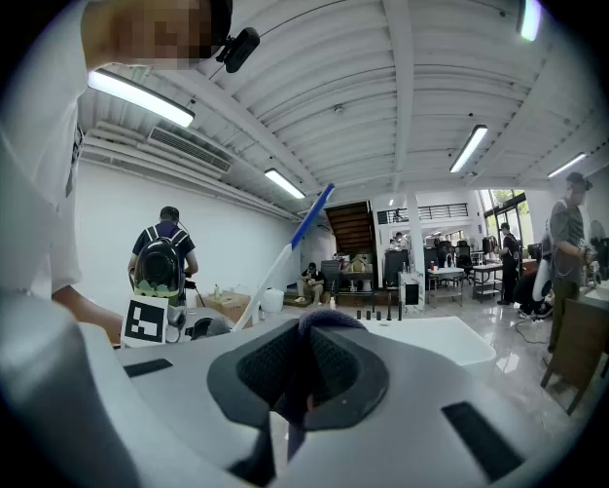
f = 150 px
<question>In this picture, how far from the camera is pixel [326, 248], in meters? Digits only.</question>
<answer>4.663</answer>
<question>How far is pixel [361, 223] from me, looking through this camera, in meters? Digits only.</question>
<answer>3.980</answer>
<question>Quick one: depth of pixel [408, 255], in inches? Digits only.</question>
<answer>117.9</answer>
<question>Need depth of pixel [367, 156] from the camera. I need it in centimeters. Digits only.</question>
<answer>226.6</answer>
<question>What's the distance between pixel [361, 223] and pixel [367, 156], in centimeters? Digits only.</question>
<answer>203.2</answer>
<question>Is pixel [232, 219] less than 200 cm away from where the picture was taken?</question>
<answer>No</answer>
